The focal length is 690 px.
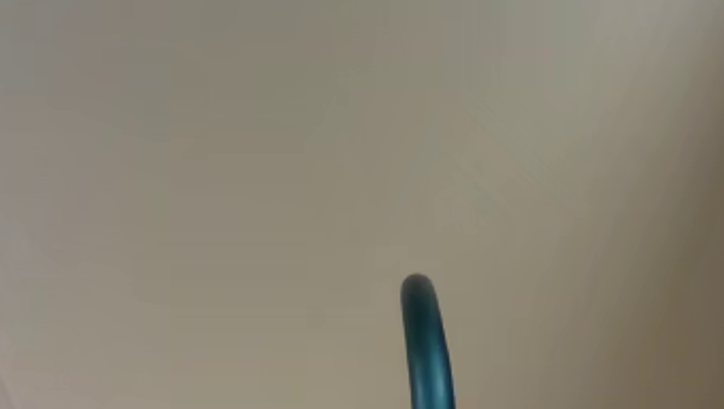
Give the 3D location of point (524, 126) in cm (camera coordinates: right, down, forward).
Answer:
(12.1, -5.8, 50.2)

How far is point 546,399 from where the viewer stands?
59.3cm

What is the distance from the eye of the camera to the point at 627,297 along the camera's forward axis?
0.562 meters

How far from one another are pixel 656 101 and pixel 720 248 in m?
0.149

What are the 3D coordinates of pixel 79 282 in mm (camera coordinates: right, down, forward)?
(-200, 56, 518)

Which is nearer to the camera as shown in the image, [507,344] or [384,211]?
[384,211]

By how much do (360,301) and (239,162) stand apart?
0.142 m

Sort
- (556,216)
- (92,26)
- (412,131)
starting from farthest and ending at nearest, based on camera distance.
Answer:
(556,216)
(412,131)
(92,26)

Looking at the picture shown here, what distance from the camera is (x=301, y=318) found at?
1.783 ft

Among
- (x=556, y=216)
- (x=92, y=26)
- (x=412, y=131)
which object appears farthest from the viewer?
(x=556, y=216)

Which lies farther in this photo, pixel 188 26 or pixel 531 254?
pixel 531 254

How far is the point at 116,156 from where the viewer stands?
48.8 cm

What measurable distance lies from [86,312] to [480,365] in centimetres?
30.8

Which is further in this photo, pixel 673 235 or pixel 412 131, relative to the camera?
pixel 673 235

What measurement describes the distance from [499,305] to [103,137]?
0.320 m

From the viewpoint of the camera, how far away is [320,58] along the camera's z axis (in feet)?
1.559

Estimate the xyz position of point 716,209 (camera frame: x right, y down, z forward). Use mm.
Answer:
(292, 4, 540)

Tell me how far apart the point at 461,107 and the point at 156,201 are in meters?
0.225

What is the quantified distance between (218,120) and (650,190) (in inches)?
13.10

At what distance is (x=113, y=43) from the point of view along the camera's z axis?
46.2 cm

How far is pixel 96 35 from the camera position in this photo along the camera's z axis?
0.460 meters

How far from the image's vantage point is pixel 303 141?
0.494 meters

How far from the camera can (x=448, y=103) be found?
0.492 metres
